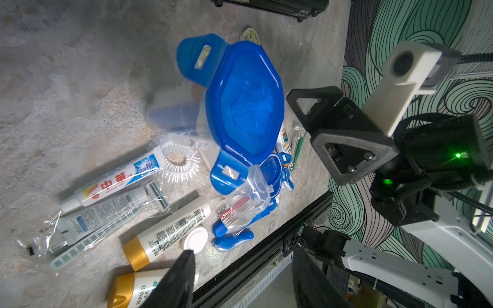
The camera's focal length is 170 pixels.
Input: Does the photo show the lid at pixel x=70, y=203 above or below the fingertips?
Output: above
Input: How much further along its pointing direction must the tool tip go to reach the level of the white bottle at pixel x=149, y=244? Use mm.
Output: 94 millimeters
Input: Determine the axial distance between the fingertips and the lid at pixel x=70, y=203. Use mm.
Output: 77 millimeters
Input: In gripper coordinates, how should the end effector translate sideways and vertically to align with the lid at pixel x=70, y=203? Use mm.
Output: 178 millimeters left and 32 millimeters down
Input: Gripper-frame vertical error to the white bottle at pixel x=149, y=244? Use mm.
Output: 112 millimeters down
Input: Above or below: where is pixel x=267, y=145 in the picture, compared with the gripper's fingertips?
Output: above
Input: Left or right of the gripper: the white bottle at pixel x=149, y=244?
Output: left
